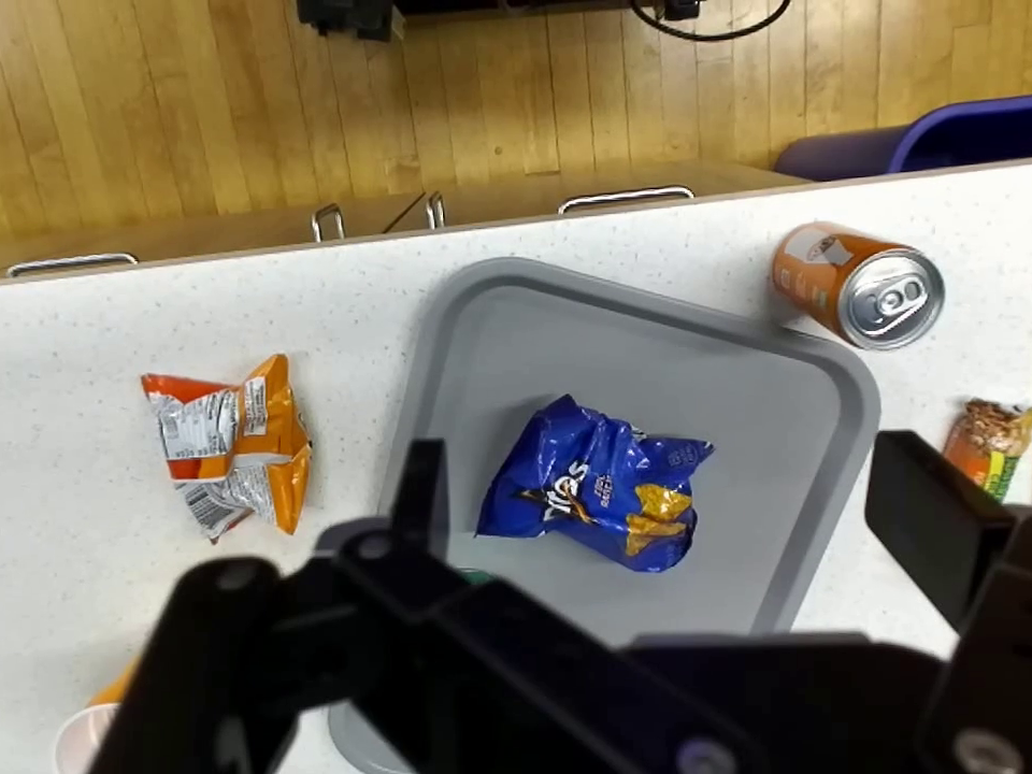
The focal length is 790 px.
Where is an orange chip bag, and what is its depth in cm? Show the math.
Position in the image: (239, 449)
Endpoints: (169, 467), (305, 430)
Span in pixels = √((305 − 169)² + (467 − 430)²) = 141 px
Real span ≈ 8.6 cm
Distance = focal length × real span ÷ span in pixels = 790 × 8.6 ÷ 141 = 48.2 cm
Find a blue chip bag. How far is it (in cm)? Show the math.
Position in the image: (592, 482)
Endpoints: (505, 460), (691, 503)
Span in pixels = √((691 − 505)² + (503 − 460)²) = 191 px
Real span ≈ 11.8 cm
Distance = focal length × real span ÷ span in pixels = 790 × 11.8 ÷ 191 = 48.8 cm
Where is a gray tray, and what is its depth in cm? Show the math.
Position in the image: (540, 331)
Endpoints: (403, 407), (835, 523)
Span in pixels = √((835 − 403)² + (523 − 407)²) = 447 px
Real span ≈ 30.6 cm
Distance = focal length × real span ÷ span in pixels = 790 × 30.6 ÷ 447 = 54.1 cm
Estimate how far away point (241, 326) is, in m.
0.51
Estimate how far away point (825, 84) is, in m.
1.36
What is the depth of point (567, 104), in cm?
134.1
